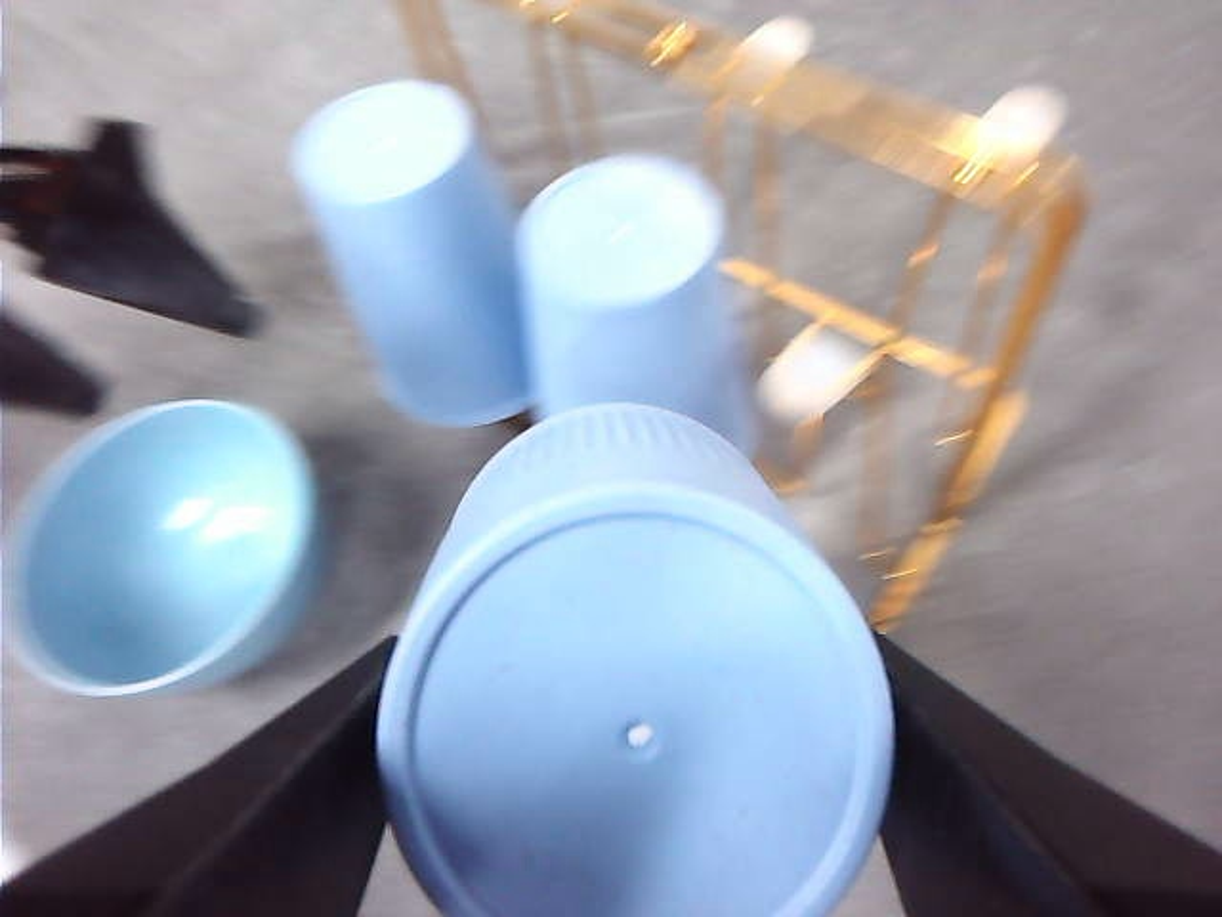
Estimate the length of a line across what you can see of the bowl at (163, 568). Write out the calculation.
Real span ≈ 11.9 cm
Edge pixels: (16, 547), (316, 547)
Apparent span = 316 − 16 = 300 px
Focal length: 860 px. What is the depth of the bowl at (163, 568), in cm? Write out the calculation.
Depth = focal length × real span ÷ apparent span = 860 × 11.9 ÷ 300 = 34.1 cm
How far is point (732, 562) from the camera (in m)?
0.091
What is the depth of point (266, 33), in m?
0.570
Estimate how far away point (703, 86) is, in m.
0.233
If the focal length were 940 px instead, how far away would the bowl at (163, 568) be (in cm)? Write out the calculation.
Depth = focal length × real span ÷ apparent span = 940 × 11.9 ÷ 300 = 37.3 cm
